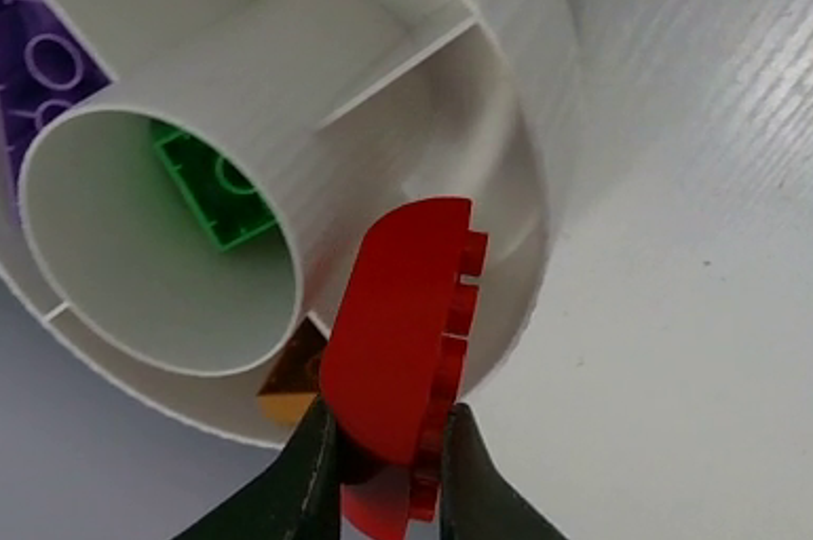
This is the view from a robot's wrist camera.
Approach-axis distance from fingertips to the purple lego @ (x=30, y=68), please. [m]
Approx. 0.092 metres.
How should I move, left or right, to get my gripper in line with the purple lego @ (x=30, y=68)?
Left.
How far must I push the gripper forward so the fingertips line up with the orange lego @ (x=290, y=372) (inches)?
About 2.0 inches, forward only.
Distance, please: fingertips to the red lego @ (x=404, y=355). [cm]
1.1 centimetres in a straight line.
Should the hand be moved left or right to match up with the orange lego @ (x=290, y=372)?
I'm going with left.
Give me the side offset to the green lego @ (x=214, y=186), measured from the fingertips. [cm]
4.9 centimetres to the left, more or less.
